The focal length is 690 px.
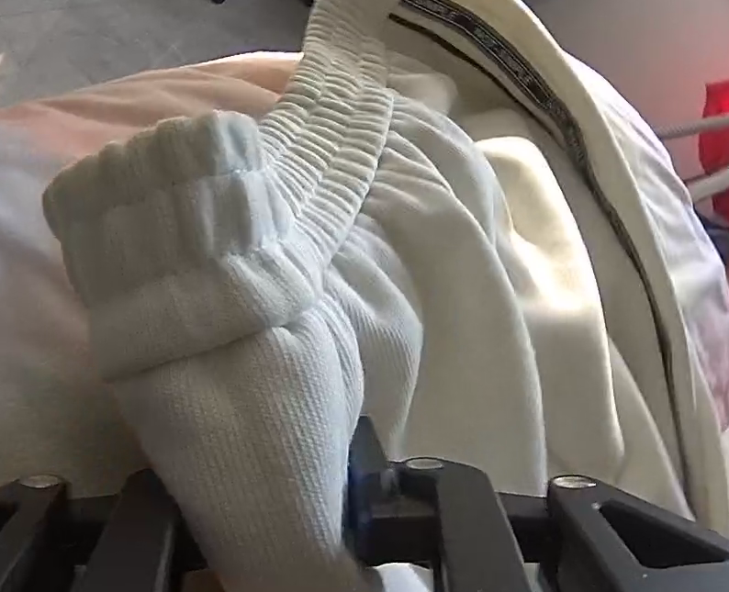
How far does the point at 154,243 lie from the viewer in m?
0.097

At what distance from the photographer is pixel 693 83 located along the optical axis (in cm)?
158.3

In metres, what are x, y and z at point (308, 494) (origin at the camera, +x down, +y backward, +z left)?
(0.027, -0.091, 0.007)

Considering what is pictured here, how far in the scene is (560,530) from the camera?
0.089m

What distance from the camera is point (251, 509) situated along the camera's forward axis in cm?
8.9

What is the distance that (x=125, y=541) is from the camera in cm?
7.7

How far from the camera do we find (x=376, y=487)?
100 millimetres

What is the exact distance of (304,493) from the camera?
0.091 metres

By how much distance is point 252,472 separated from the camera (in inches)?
3.54

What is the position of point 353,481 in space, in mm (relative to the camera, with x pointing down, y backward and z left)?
(28, -101, 1)

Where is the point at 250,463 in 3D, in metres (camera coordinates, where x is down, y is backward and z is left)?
(0.023, -0.090, 0.015)

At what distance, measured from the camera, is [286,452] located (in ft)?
0.300
